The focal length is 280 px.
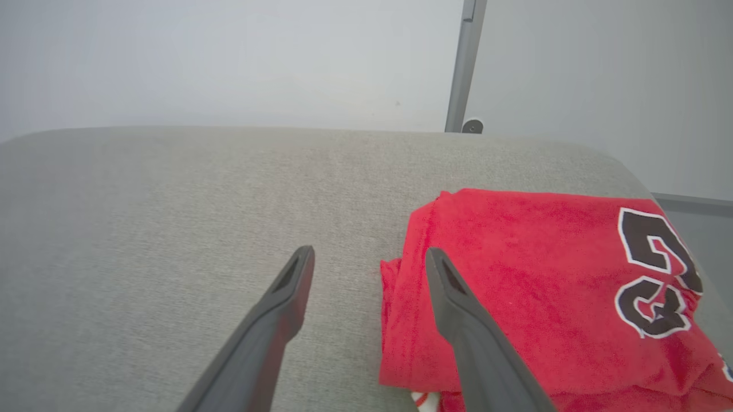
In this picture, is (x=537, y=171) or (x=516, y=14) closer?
(x=537, y=171)

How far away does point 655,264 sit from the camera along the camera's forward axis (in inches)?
6.88

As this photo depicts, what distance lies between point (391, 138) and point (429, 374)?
299mm

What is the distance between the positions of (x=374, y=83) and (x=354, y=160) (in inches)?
10.85

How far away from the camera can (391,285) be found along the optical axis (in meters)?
0.208

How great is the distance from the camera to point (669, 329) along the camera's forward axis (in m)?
0.177

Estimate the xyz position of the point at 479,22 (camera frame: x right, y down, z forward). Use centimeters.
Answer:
(19.9, -32.3, 48.5)

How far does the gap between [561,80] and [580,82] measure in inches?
1.52

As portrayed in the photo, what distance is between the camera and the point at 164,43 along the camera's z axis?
53.2cm

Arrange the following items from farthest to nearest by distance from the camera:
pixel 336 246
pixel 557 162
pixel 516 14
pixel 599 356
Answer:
1. pixel 516 14
2. pixel 557 162
3. pixel 336 246
4. pixel 599 356

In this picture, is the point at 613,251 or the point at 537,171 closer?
the point at 613,251

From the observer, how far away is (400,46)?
498 mm

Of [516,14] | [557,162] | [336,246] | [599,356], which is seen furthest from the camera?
[516,14]

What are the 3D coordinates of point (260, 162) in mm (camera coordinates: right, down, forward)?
(-131, -53, 349)

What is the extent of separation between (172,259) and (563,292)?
0.308 metres

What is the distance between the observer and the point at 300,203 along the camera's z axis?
29.2cm

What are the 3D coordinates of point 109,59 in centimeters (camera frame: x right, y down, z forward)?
(-53.6, -30.8, 56.2)

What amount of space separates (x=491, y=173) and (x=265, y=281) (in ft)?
0.867

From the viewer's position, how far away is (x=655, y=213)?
19.2 cm

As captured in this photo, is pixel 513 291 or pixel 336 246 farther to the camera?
pixel 336 246

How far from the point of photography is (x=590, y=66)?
1.746 ft

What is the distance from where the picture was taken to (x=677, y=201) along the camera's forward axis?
681 millimetres

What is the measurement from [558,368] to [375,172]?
23.6cm
